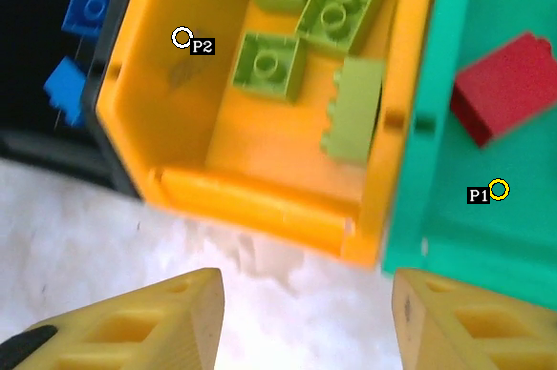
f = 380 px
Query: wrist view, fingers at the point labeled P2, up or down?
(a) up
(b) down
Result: (a) up
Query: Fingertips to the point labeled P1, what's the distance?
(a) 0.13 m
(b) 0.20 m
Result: (a) 0.13 m
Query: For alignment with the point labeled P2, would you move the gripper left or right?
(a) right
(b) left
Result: (b) left
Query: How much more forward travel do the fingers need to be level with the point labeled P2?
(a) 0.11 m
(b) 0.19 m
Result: (a) 0.11 m
